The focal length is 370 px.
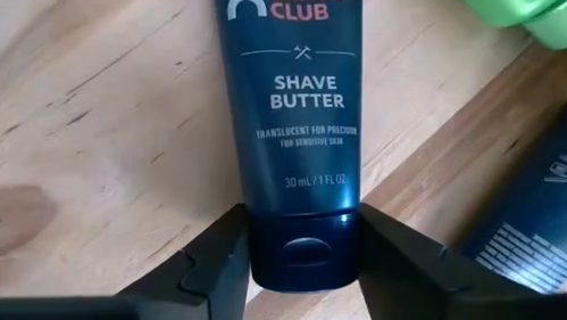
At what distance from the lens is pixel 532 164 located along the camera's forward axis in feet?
0.372

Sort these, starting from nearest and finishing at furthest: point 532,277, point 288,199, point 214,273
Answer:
1. point 214,273
2. point 288,199
3. point 532,277

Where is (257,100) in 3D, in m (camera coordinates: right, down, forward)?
(-0.006, -0.014, 0.086)

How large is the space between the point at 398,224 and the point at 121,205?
0.236 feet

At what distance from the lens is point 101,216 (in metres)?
0.097

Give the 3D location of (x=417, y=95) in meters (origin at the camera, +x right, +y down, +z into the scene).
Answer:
(0.042, -0.020, 0.116)

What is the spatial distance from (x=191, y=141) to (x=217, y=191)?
1.6cm

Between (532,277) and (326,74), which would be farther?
(532,277)

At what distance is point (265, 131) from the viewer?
8.6cm

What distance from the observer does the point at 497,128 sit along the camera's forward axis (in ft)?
0.410

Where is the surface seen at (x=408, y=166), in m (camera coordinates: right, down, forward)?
(0.040, 0.002, 0.119)

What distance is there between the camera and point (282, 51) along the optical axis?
85 mm

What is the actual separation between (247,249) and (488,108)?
9.2 centimetres

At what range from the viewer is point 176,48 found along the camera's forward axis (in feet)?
0.312

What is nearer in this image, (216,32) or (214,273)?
(214,273)

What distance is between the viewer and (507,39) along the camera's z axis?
121 millimetres

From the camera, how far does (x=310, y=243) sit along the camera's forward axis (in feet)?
0.286

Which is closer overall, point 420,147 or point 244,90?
point 244,90

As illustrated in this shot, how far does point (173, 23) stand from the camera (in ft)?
0.308

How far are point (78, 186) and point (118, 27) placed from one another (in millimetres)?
42

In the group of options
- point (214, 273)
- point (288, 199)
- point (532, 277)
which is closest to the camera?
point (214, 273)

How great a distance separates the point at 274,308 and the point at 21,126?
0.285 feet

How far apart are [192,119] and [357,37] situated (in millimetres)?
48
